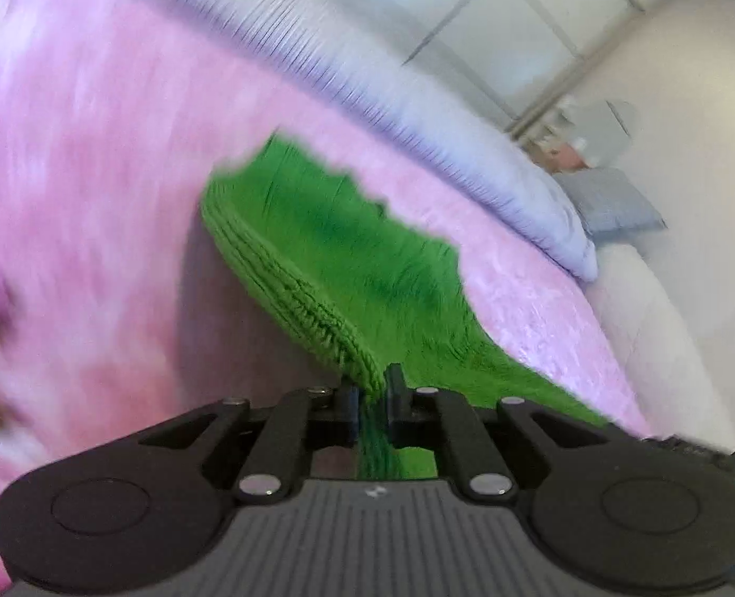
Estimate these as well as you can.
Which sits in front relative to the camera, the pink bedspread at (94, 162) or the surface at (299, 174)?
the pink bedspread at (94, 162)
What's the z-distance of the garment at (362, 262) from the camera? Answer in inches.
about 16.3 in
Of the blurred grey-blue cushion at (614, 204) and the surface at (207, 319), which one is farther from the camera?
the blurred grey-blue cushion at (614, 204)
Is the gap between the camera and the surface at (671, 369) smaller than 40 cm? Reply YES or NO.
NO
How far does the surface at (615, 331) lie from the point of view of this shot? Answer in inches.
about 44.3 in
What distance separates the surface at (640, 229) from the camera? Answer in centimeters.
about 120.1 cm
